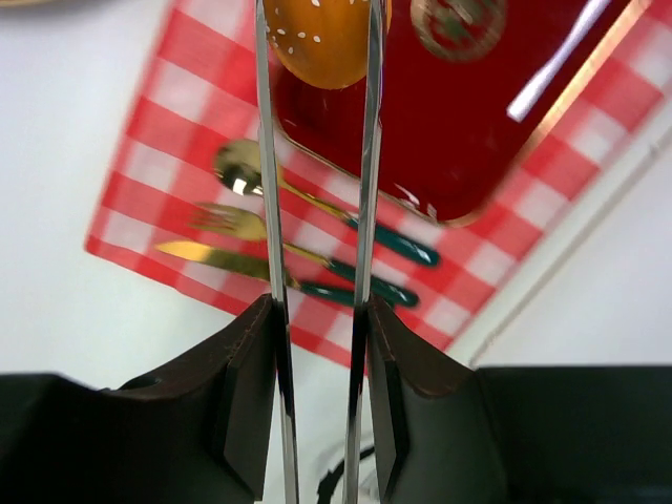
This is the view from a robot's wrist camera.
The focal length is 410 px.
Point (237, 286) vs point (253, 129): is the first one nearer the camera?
No.
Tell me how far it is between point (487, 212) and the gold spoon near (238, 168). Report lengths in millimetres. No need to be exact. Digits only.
184
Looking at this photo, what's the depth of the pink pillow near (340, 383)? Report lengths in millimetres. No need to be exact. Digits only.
Not in this picture.
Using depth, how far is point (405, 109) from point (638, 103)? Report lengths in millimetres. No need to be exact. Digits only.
155
